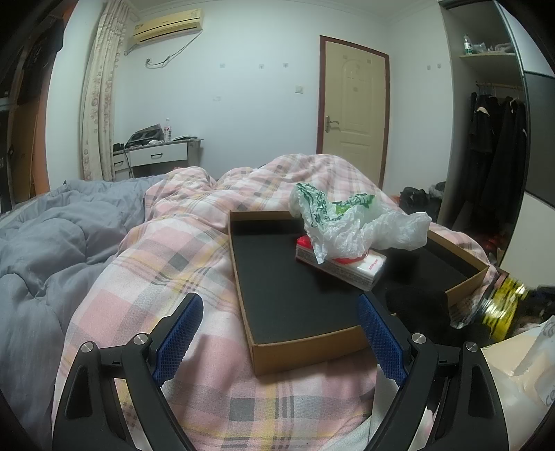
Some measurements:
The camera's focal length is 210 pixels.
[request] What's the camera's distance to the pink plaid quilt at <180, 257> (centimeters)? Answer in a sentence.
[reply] The camera is separated from the pink plaid quilt at <180, 257> by 16.3 cm.
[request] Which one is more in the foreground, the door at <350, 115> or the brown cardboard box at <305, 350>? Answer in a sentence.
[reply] Comparing how far the door at <350, 115> and the brown cardboard box at <305, 350> are from the camera, the nearer is the brown cardboard box.
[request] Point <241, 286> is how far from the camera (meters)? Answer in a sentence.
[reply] In this image, the depth of point <241, 286> is roughly 0.194 m.
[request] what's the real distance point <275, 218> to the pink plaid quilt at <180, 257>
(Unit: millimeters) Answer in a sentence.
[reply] Point <275, 218> and the pink plaid quilt at <180, 257> are 175 mm apart.
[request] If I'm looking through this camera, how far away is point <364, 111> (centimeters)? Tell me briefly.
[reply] Along the camera's viewing axis, point <364, 111> is 197.0 cm out.
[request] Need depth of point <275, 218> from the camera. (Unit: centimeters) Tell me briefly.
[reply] Point <275, 218> lies at roughly 31.4 cm from the camera.
